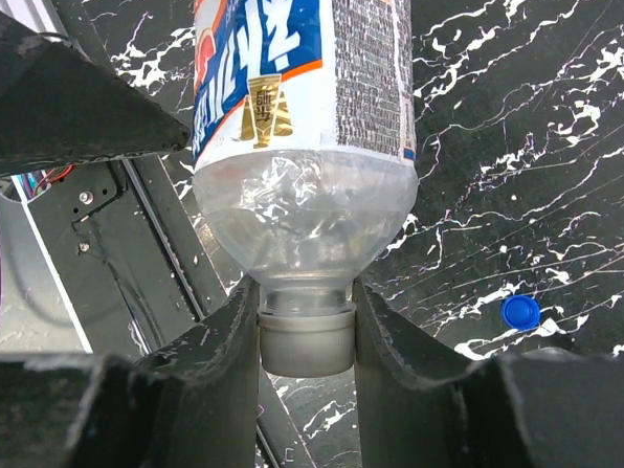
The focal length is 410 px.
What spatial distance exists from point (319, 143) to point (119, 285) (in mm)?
409

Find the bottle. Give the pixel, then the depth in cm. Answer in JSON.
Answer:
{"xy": [301, 103], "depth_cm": 9.8}

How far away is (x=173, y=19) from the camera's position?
449 mm

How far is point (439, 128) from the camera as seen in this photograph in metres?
0.39

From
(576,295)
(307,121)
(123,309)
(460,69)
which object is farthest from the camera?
(123,309)

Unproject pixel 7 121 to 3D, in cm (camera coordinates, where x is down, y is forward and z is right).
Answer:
(-3.3, 11.9, -8.9)

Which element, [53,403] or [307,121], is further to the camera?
[307,121]

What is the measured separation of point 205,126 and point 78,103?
55mm

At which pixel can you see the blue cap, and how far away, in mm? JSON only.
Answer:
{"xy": [520, 312], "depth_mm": 366}

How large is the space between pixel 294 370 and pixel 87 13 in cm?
53.0

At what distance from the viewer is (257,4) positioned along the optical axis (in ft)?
0.33

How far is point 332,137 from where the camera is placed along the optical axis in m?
0.10

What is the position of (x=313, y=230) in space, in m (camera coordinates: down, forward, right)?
(-0.001, 0.104, 0.000)

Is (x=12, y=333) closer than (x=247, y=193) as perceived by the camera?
No

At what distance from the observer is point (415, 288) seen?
0.39 meters

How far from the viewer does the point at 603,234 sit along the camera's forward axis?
36.1cm

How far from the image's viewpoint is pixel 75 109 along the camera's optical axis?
134 millimetres

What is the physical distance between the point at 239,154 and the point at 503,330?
34.9 centimetres

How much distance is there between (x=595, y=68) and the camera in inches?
14.56
